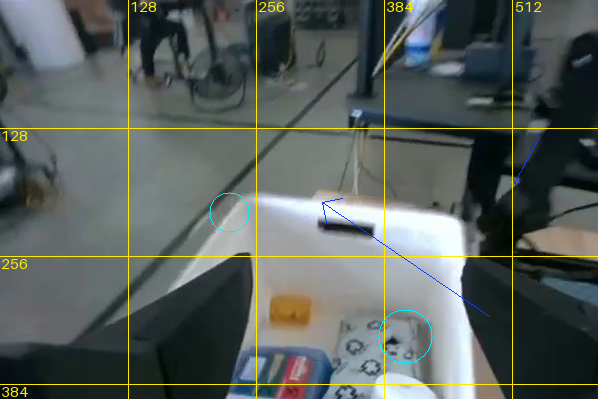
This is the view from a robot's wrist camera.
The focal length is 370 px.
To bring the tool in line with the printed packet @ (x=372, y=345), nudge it right.
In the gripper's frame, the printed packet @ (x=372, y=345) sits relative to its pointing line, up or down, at 27.8 centimetres down.
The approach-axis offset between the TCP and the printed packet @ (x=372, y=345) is 28.8 centimetres.
